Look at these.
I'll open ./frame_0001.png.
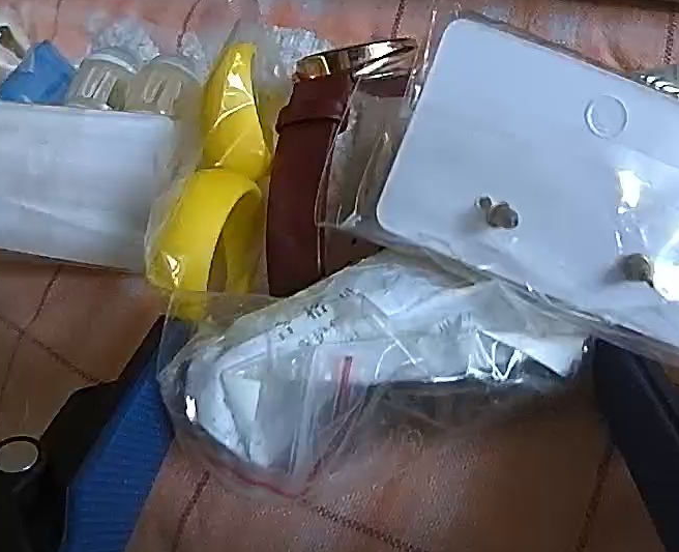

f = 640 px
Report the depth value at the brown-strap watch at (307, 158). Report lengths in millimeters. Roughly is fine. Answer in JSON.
{"estimate_mm": 132}
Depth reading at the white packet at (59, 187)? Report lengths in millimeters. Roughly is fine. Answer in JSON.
{"estimate_mm": 152}
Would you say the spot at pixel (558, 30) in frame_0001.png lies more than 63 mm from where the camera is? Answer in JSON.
{"estimate": true}
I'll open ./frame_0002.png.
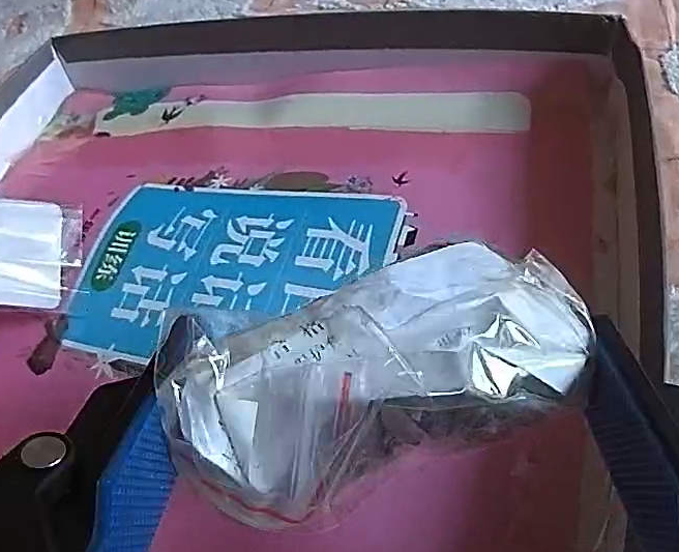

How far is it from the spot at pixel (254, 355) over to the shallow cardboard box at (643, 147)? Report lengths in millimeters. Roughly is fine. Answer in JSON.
{"estimate_mm": 145}
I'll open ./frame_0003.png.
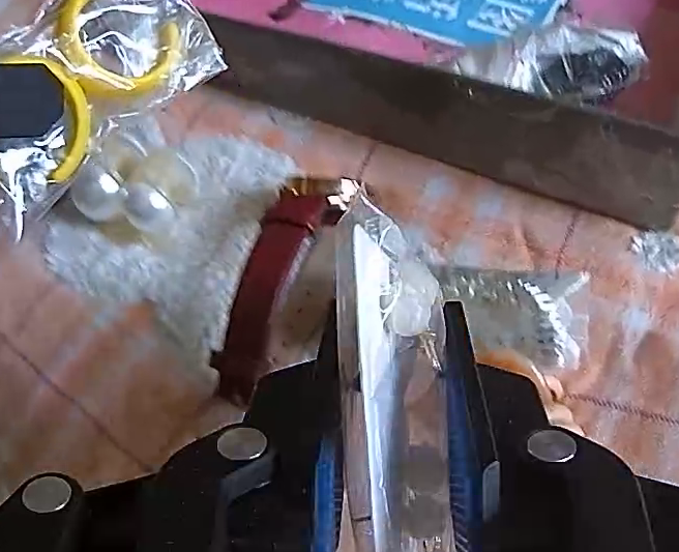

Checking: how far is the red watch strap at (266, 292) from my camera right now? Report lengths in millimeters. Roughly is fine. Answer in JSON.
{"estimate_mm": 174}
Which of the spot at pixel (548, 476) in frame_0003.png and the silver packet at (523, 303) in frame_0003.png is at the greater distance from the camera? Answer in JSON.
{"estimate": "silver packet at (523, 303) in frame_0003.png"}
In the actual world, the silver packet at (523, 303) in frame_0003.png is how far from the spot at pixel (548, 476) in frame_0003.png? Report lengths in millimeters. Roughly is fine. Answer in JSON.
{"estimate_mm": 89}
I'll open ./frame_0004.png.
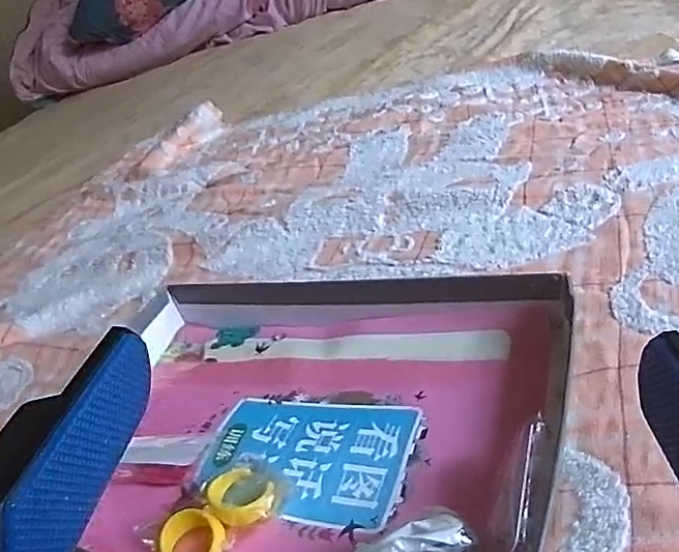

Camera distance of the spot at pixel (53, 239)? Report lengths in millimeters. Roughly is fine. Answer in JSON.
{"estimate_mm": 746}
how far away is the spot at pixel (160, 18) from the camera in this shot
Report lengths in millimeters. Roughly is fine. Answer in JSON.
{"estimate_mm": 1522}
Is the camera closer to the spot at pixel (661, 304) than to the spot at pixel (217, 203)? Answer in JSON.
{"estimate": true}
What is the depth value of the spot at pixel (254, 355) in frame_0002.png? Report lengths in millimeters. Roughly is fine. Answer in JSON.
{"estimate_mm": 101}
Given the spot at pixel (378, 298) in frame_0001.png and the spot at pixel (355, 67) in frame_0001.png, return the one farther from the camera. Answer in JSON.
{"estimate": "spot at pixel (355, 67) in frame_0001.png"}
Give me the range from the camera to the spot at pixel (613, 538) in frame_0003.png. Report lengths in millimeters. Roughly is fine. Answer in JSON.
{"estimate_mm": 65}
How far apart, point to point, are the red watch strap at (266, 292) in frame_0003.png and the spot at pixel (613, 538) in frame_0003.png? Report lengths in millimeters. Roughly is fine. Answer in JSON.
{"estimate_mm": 124}
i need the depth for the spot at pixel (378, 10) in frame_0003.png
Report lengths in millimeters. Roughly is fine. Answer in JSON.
{"estimate_mm": 276}
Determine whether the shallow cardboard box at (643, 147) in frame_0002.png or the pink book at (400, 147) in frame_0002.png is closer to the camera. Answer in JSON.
{"estimate": "shallow cardboard box"}
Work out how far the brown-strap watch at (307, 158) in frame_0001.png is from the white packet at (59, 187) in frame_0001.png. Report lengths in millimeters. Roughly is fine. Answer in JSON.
{"estimate_mm": 69}
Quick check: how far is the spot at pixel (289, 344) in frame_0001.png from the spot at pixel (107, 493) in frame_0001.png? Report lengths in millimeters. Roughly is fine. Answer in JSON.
{"estimate_mm": 37}
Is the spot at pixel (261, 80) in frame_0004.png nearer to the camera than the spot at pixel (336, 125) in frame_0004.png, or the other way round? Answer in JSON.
{"estimate": "spot at pixel (336, 125) in frame_0004.png"}
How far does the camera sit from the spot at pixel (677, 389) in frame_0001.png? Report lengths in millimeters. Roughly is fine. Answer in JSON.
{"estimate_mm": 86}
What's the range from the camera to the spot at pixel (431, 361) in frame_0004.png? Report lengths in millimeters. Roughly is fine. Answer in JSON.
{"estimate_mm": 387}
